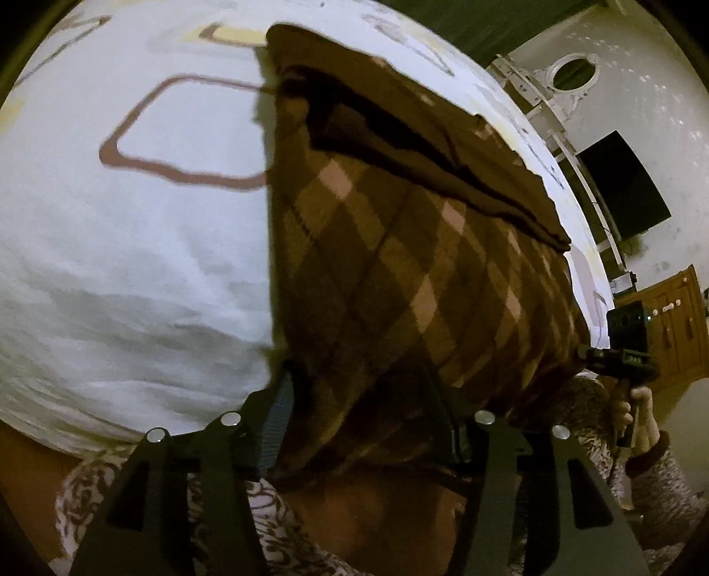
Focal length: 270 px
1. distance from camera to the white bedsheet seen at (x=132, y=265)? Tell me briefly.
Maybe 0.072 metres.
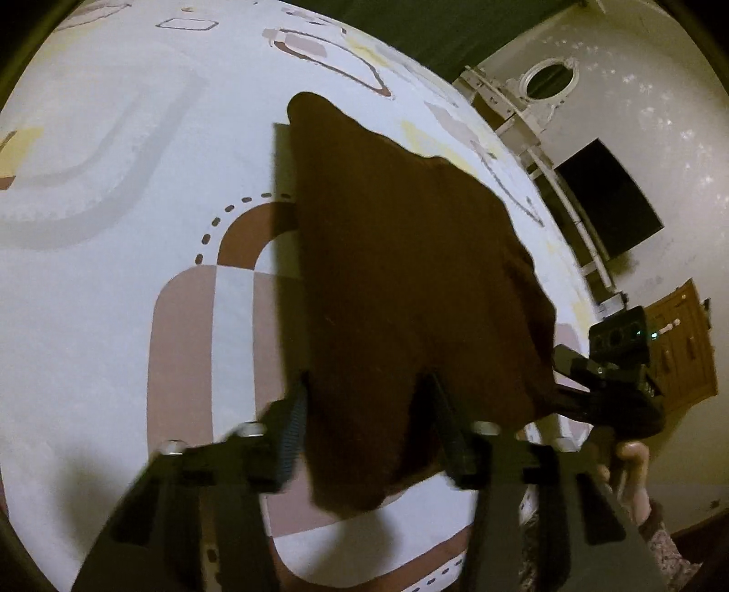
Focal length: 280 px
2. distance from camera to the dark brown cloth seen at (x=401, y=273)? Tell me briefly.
Maybe 0.133 metres.
